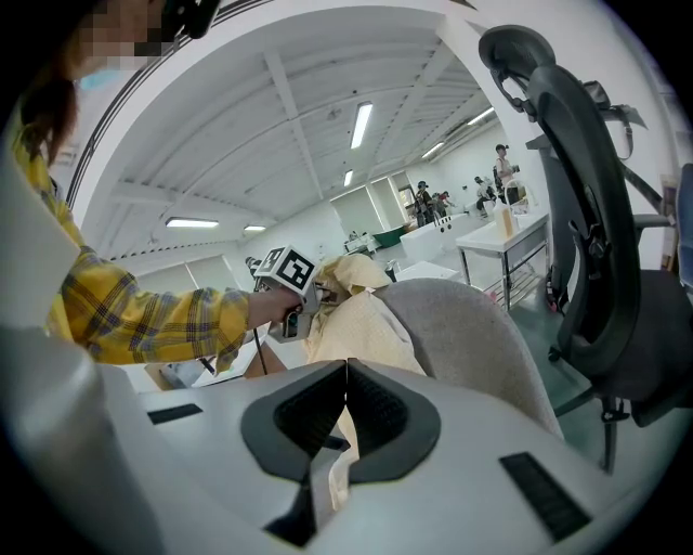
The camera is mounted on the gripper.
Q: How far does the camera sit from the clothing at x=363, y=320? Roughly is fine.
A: 0.3m
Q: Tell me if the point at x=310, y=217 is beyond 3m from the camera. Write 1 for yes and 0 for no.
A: 1
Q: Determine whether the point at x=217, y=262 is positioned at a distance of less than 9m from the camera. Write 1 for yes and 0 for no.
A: 1
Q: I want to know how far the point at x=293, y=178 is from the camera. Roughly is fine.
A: 3.3m
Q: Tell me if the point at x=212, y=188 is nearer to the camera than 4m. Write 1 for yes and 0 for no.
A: 1
